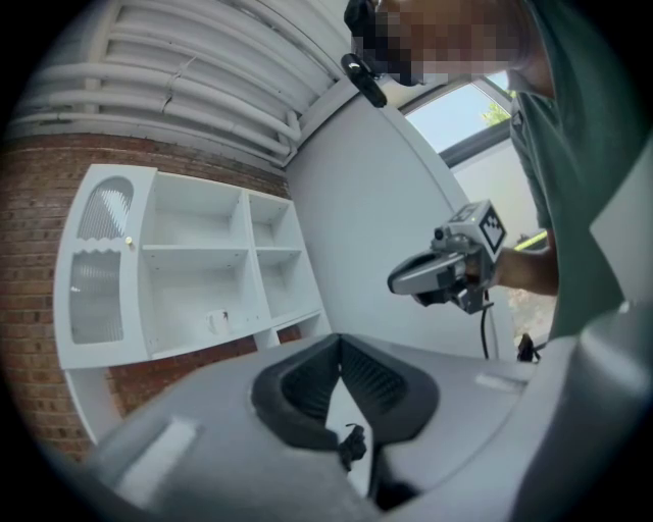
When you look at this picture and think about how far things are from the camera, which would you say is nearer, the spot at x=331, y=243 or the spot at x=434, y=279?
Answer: spot at x=434, y=279
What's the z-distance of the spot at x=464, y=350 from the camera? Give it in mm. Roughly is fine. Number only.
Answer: 587
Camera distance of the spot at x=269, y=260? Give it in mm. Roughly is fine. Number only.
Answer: 777
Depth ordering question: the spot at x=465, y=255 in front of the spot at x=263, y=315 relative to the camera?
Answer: yes
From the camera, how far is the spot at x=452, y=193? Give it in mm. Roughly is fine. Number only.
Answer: 619
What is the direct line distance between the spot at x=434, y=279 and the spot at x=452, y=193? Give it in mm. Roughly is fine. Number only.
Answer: 754
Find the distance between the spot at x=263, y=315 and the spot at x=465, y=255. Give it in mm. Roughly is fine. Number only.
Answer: 596
